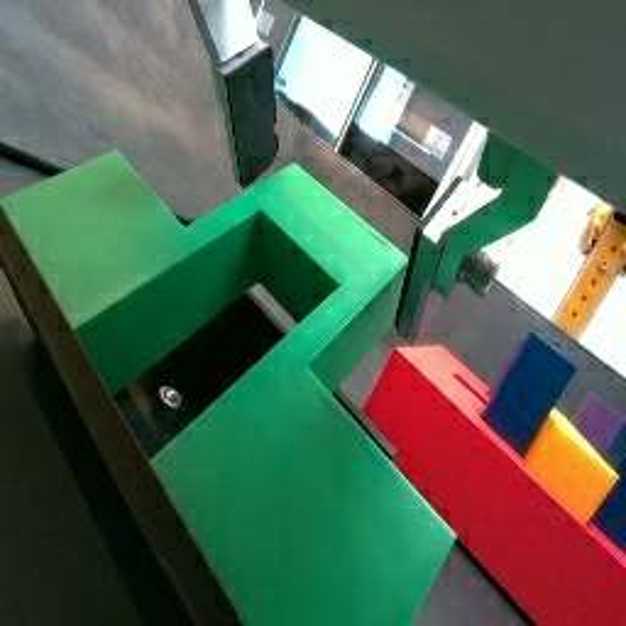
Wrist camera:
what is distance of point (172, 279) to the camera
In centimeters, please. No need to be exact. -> 13
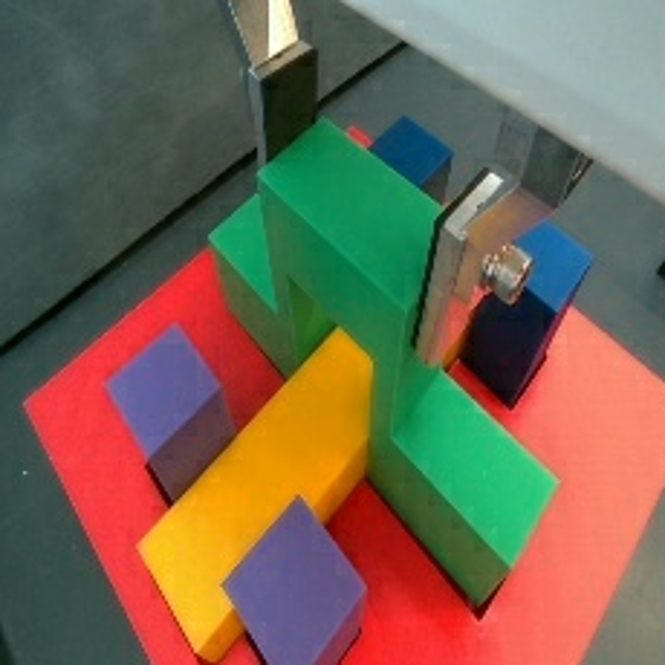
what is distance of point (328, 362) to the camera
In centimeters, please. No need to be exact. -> 19
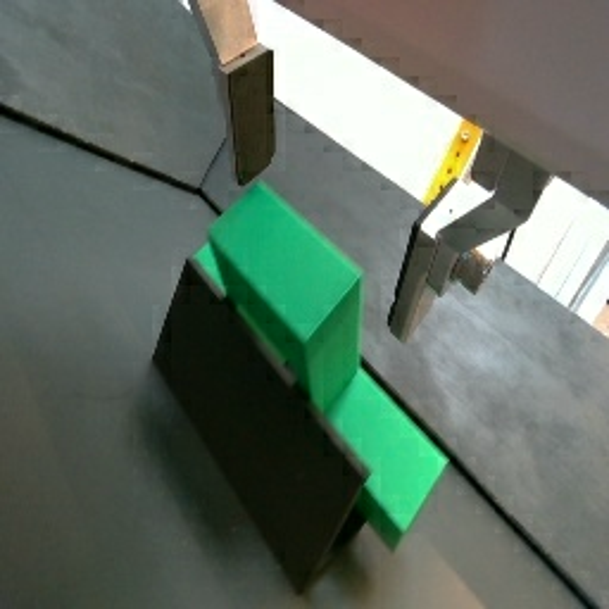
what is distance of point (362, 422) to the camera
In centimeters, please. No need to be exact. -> 17
